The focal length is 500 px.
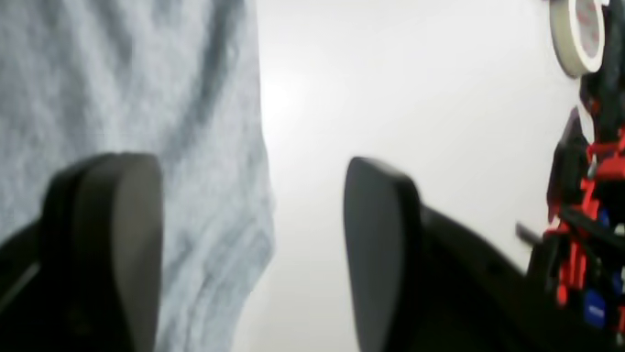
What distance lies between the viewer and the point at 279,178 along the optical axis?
290 millimetres

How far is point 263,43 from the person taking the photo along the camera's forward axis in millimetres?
289

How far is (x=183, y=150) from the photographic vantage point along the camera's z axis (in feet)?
0.78

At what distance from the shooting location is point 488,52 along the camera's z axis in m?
0.51

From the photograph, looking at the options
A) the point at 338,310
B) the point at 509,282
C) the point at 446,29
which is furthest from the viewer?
the point at 446,29

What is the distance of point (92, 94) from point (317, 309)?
0.585ft

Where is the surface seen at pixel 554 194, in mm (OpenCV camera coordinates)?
(267, 24, 597)

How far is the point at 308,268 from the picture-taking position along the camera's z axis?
301 mm

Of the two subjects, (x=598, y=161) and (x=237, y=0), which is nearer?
(x=237, y=0)

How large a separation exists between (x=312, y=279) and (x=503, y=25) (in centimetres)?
36.9

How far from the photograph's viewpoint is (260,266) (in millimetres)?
272

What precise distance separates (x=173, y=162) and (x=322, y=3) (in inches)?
6.32

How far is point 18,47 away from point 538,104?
53.7 centimetres

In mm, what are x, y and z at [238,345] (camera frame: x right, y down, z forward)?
(-39, 89, 254)

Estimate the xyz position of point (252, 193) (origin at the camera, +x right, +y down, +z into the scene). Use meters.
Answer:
(-0.032, 0.010, 0.265)

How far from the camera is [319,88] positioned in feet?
1.06

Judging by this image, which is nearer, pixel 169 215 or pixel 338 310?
pixel 169 215

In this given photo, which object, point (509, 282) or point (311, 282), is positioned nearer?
point (509, 282)

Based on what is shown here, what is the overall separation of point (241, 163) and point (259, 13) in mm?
88

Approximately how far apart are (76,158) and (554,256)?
1.576ft

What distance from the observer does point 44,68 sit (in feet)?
0.63

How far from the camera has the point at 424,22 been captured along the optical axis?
429 mm

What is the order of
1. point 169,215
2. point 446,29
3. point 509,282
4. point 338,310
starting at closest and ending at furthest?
1. point 509,282
2. point 169,215
3. point 338,310
4. point 446,29
